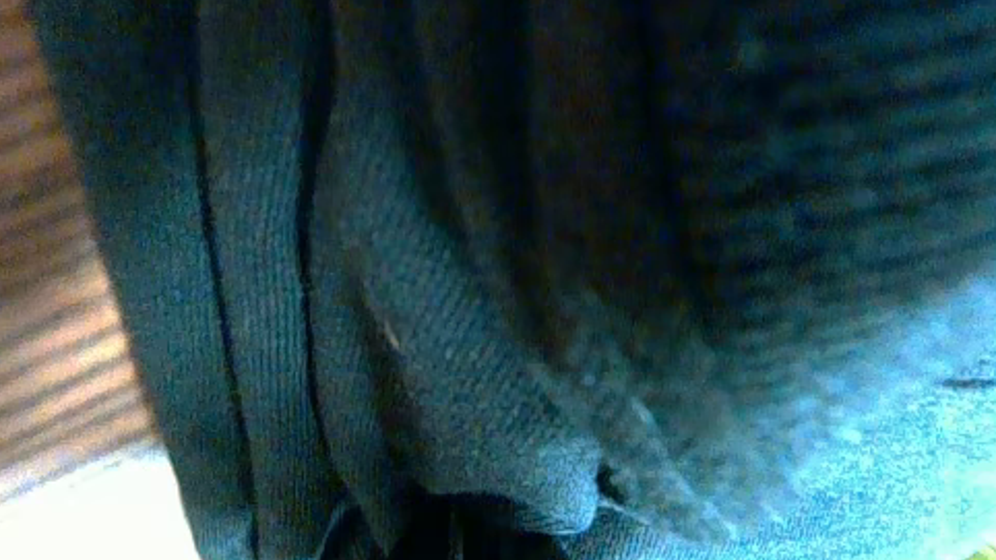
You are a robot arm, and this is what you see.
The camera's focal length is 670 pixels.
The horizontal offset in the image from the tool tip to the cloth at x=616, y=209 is 0.014 meters right.
